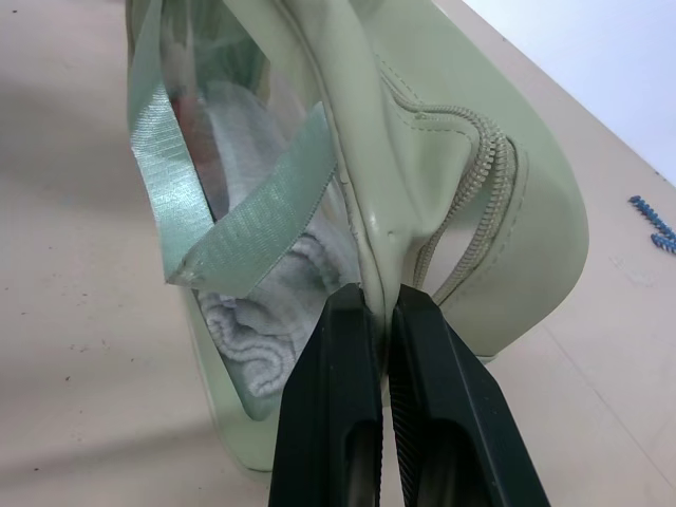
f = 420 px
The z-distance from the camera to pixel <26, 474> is 153 millimetres.
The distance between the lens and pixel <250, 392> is 179 millimetres.
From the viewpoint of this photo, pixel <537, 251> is 104 millimetres away.
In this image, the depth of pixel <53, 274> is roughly 201 millimetres.
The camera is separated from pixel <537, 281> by 110 millimetres.
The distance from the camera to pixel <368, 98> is 92 millimetres.
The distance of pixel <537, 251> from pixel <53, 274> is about 212 millimetres.
